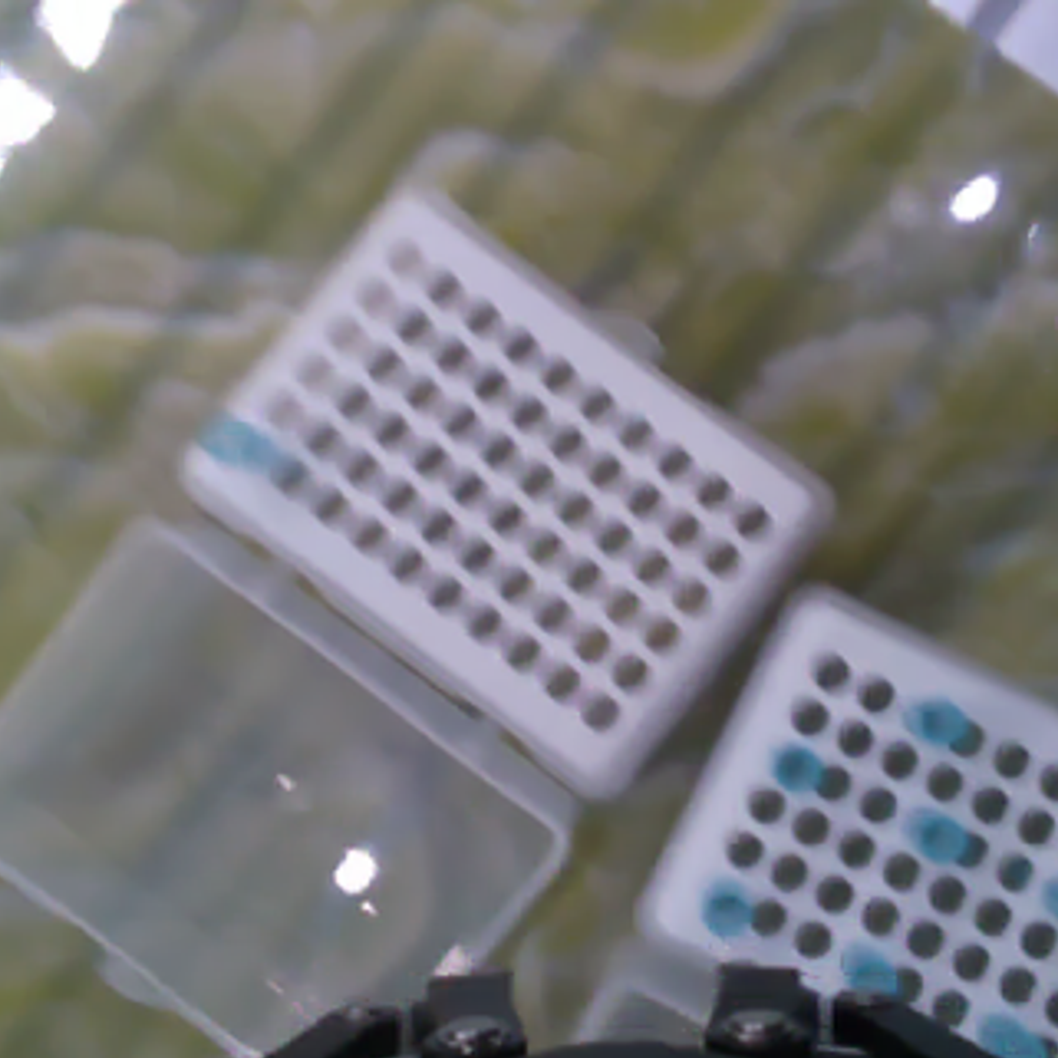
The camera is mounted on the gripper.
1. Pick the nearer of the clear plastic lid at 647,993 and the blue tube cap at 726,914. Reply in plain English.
The blue tube cap is in front.
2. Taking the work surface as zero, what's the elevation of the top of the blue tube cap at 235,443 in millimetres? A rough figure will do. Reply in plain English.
It reaches 56 mm.
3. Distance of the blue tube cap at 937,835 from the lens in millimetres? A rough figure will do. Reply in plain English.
308 mm, roughly.
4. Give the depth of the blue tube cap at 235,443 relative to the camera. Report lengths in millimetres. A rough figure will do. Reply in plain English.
I'd say 316 mm.
